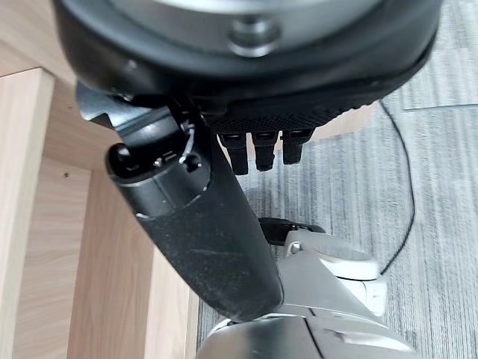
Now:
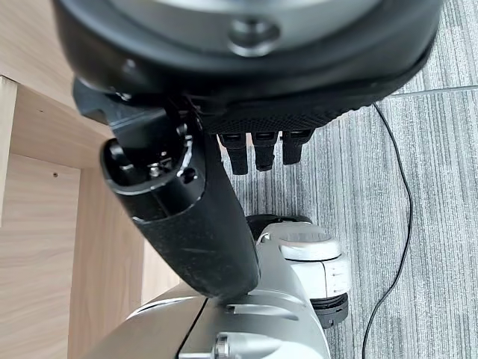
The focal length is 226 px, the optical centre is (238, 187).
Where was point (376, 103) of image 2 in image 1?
[389, 117]
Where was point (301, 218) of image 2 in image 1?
[316, 227]
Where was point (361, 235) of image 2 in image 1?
[375, 246]
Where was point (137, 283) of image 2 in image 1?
[145, 290]
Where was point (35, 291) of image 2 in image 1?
[37, 295]
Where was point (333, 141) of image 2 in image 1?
[347, 152]
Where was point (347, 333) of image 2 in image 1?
hidden
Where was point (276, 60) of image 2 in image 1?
on the gripper
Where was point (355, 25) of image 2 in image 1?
on the gripper
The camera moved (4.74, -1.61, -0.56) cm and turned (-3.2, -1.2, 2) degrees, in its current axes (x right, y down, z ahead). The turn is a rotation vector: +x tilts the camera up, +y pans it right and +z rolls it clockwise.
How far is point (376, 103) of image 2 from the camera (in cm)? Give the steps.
Same point in image 1: (389, 117)
Lens distortion: small
Without the rotation = (389, 117) rotated by (3.2, 1.2, -2) degrees = (396, 96)
Disparity in x = 396 - 376 = 20 px
Pixels from centre = 396 - 238 = 158 px
Depth = (focal length * move right - pixels from centre * move ahead) / disparity = (226 * 4.74 - 158 * (-0.56)) / 20 = (1071.24 - (-88.48)) / 20 = 1159.72 / 20 = 58.0 cm
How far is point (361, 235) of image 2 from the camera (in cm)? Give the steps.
Same point in image 1: (375, 246)
Lens distortion: small
Without the rotation = (375, 246) rotated by (3.2, 1.2, -2) degrees = (382, 229)
Disparity in x = 382 - 361 = 21 px
Pixels from centre = 382 - 238 = 144 px
Depth = (focal length * move right - pixels from centre * move ahead) / disparity = (226 * 4.74 - 144 * (-0.56)) / 21 = (1071.24 - (-80.64)) / 21 = 1151.88 / 21 = 54.9 cm
